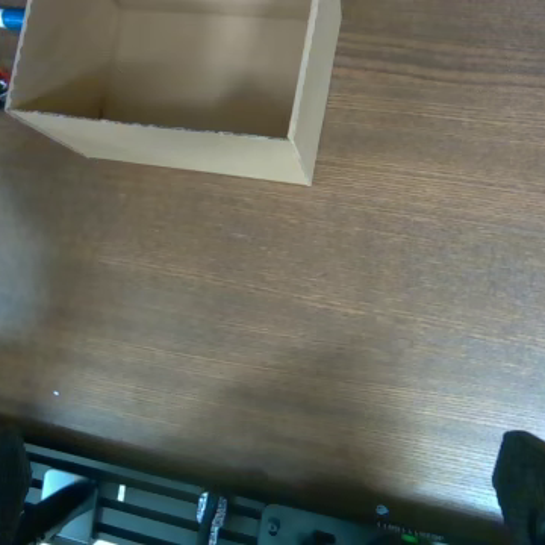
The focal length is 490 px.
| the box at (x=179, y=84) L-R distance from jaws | 7.2 centimeters left |
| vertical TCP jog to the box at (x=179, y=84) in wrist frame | 4.4 centimeters up |
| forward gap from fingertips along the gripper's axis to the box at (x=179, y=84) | 35.9 centimeters |
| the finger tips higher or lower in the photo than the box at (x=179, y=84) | lower |
